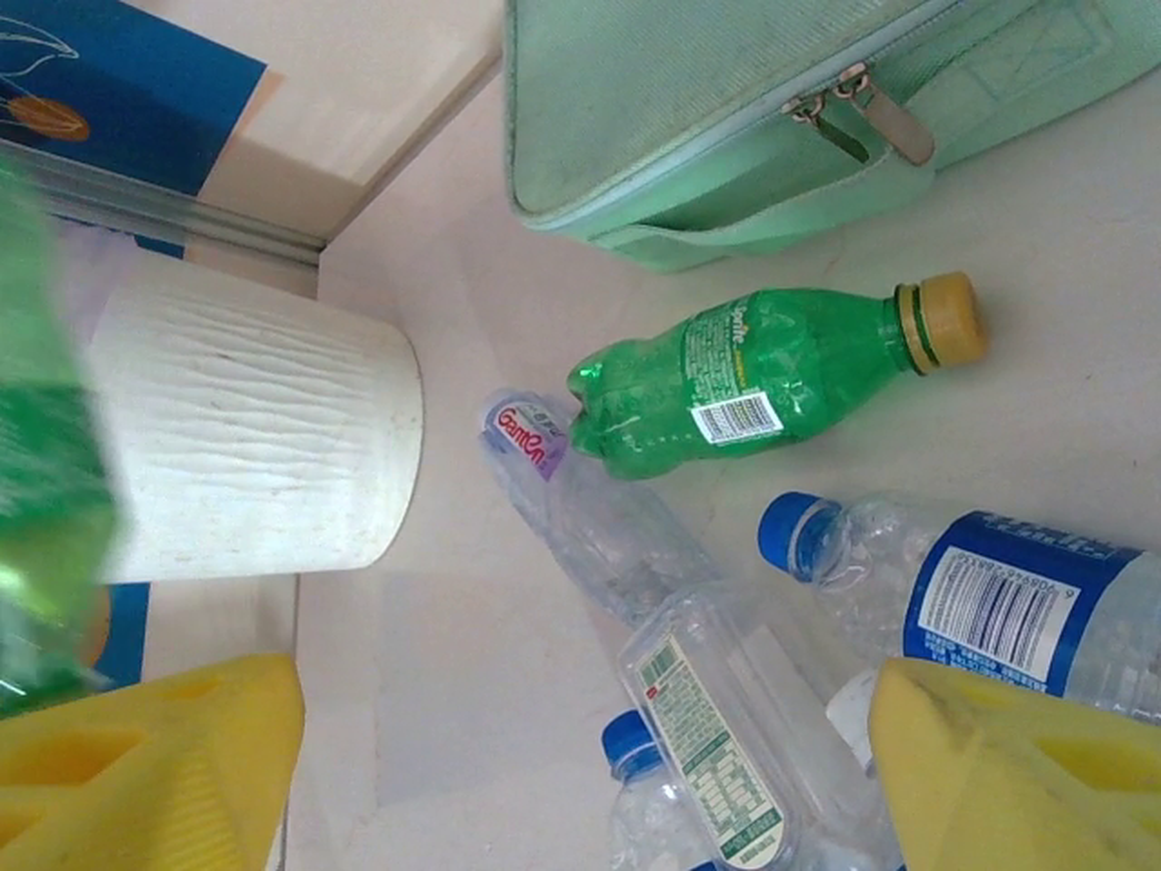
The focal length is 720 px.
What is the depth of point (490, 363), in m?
0.496
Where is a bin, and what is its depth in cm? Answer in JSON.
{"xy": [256, 438], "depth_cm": 47.2}
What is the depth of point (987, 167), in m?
0.251
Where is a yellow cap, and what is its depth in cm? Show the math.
Location: (951, 322)
Edges: (929, 277), (954, 365)
Size in pixels = √((954 - 929)² + (365 - 277)²) = 91 px
Physical size ≈ 3.0 cm
Depth = focal length · physical size / size in pixels = 720 · 3.0 / 91 = 23.7 cm
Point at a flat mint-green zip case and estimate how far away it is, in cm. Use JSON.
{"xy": [726, 109], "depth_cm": 23.1}
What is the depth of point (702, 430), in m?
0.271
